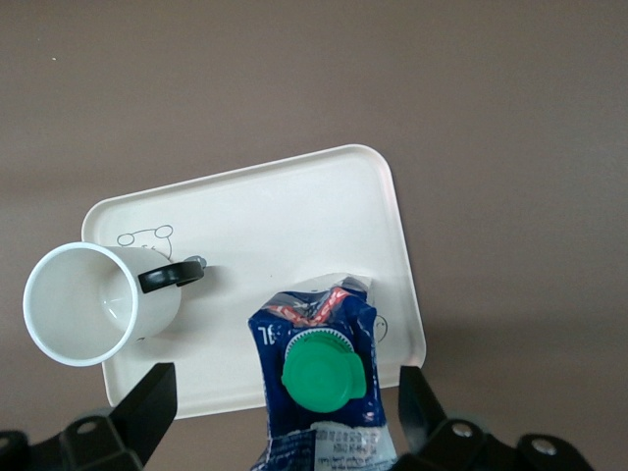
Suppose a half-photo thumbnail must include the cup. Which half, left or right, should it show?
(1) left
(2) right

1

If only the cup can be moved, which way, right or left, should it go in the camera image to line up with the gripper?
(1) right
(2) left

1

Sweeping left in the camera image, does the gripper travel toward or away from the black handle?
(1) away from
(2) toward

2

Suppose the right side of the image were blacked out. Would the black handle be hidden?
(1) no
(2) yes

1

